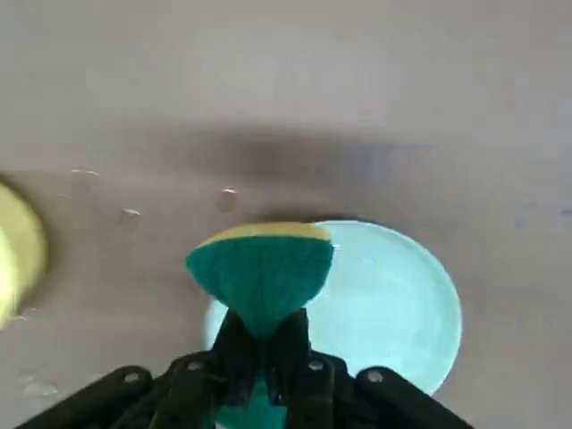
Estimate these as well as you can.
Give me the range from the camera to the IKEA plate located at (394, 294). Measure in m. Return JSON.
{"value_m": 0.260}
Is the sponge located at (260, 273) in front of the spot at (135, 352), as seen from the camera? Return JSON.
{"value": true}
Can you see whether the spot at (183, 84) or the spot at (466, 407) is farther from the camera? Return JSON.
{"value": "spot at (466, 407)"}
